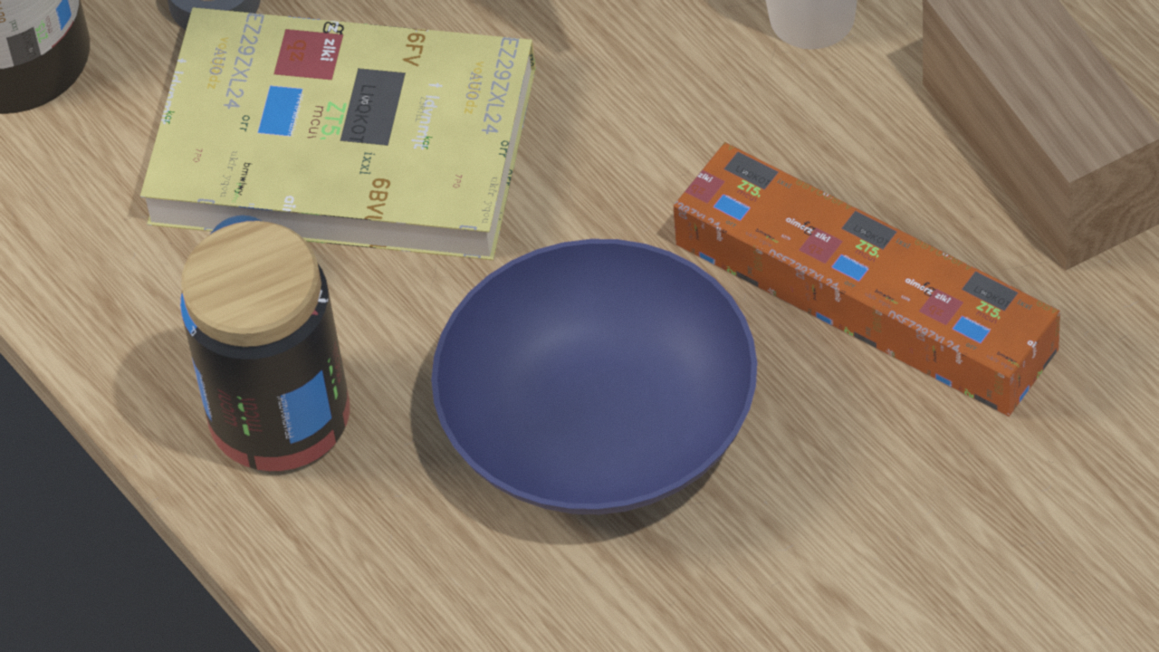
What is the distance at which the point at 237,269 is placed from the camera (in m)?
2.210

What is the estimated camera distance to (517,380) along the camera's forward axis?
90.94 inches

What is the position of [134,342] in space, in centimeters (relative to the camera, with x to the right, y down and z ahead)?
(-23.4, 0.9, 234.6)

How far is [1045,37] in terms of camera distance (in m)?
2.324

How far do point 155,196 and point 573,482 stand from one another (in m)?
0.283

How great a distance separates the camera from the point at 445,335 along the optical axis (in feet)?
7.493

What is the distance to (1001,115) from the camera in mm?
2317

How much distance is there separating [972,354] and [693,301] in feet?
0.490

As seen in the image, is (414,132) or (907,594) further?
(414,132)

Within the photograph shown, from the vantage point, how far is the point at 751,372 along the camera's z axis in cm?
225.9

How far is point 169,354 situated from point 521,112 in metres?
0.236

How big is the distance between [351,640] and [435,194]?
260 millimetres

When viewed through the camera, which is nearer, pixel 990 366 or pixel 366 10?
pixel 990 366

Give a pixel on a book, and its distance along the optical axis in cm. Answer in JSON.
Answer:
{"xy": [341, 131], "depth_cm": 238.3}

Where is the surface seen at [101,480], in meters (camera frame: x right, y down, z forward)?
(-0.330, 0.107, 3.085)

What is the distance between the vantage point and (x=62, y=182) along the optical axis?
240.9cm

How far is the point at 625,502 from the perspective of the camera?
2.220 m

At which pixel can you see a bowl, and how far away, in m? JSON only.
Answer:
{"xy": [594, 376], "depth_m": 2.310}
